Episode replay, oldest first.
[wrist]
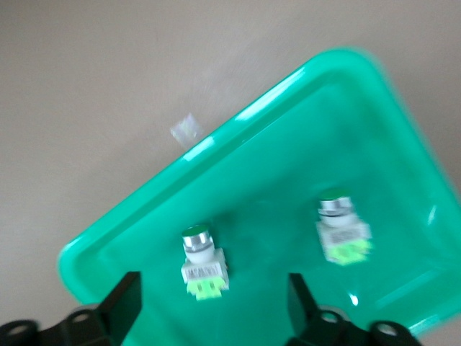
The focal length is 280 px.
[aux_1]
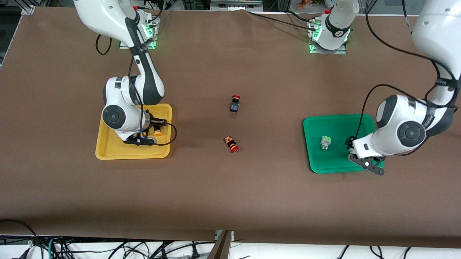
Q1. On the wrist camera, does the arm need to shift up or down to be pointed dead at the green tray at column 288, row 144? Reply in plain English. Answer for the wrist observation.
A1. The gripper should go up.

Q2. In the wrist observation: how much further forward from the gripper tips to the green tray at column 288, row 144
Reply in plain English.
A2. About 9.6cm.

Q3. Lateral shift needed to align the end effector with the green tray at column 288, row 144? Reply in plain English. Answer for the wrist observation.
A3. Close to 6.1cm to the right.

